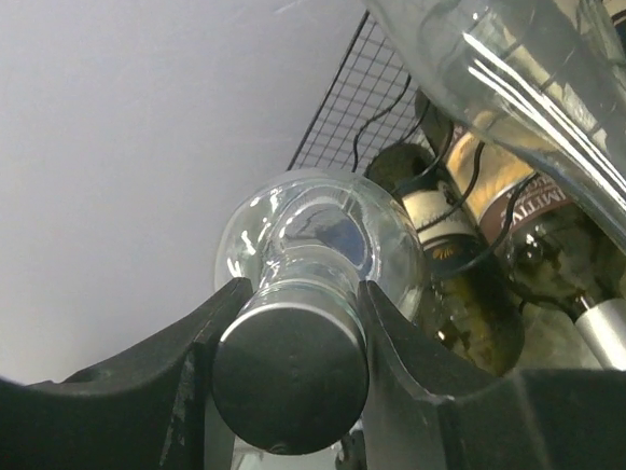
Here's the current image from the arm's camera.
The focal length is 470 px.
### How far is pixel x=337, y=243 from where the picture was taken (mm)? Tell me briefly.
By my estimate, pixel x=337, y=243 is 166 millimetres from the camera.

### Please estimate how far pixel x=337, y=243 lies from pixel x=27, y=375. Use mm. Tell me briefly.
Pixel x=337, y=243 and pixel x=27, y=375 are 627 millimetres apart.

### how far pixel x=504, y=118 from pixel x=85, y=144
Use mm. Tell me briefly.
The distance of pixel x=504, y=118 from pixel x=85, y=144 is about 408 millimetres.

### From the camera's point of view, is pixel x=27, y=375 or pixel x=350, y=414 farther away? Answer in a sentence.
Comparing how far pixel x=350, y=414 and pixel x=27, y=375 are from the camera, the farther is pixel x=27, y=375.

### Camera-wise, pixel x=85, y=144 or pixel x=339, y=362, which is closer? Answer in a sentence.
Of pixel x=85, y=144 and pixel x=339, y=362, the lower depth value goes to pixel x=339, y=362.

